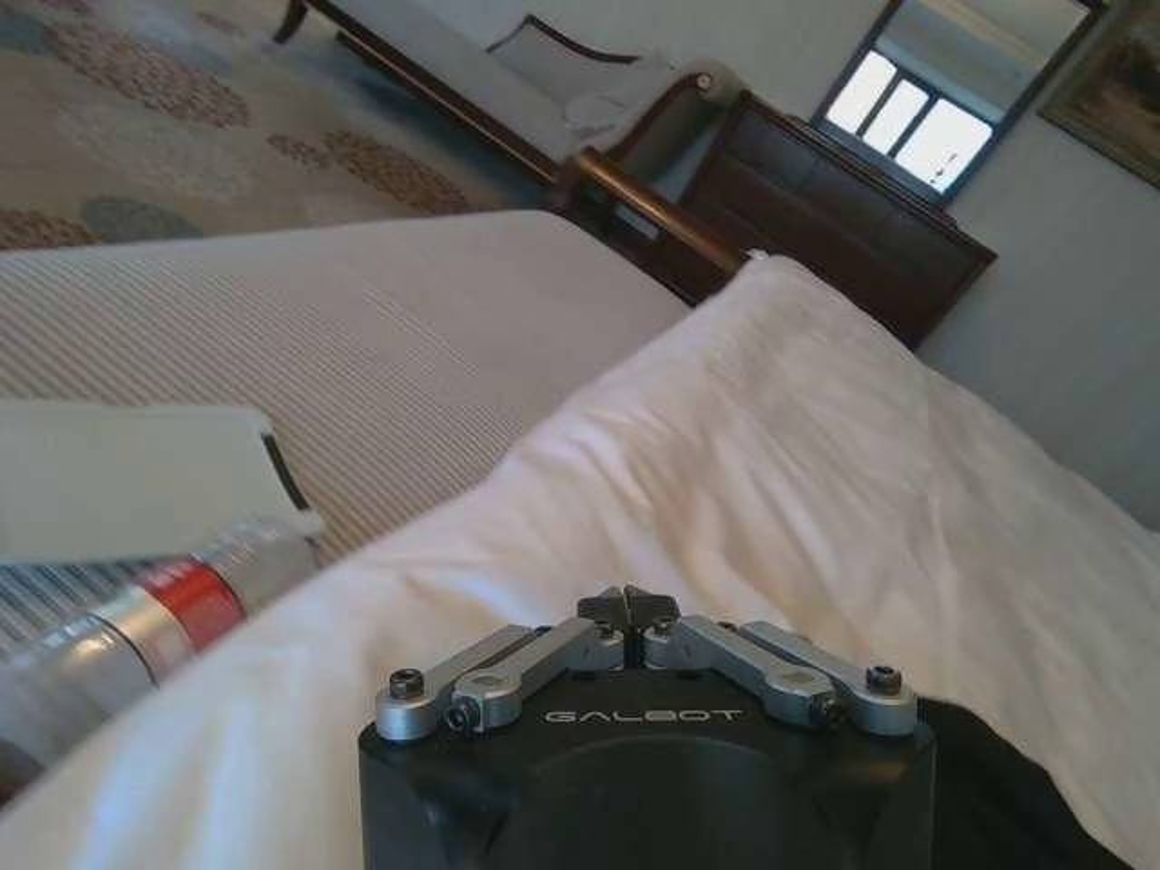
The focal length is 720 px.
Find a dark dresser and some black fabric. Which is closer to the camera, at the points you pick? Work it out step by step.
Dark dresser: at (774, 185), depth ≈ 281.4 cm
Black fabric: at (1001, 811), depth ≈ 36.1 cm
Comparison: 36.1 < 281.4
Answer: black fabric
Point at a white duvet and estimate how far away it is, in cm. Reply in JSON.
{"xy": [771, 466], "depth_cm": 58.3}
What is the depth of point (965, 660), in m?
0.476
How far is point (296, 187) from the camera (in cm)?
206.5
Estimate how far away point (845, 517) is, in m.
0.572
